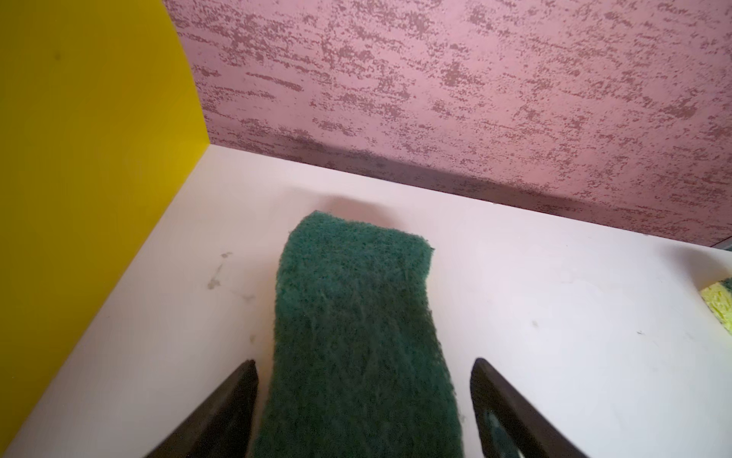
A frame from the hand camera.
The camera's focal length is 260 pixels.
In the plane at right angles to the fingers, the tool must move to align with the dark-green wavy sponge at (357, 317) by 0.001 m to the left and 0.014 m up.
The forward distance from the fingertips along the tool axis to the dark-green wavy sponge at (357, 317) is 0.013 m.
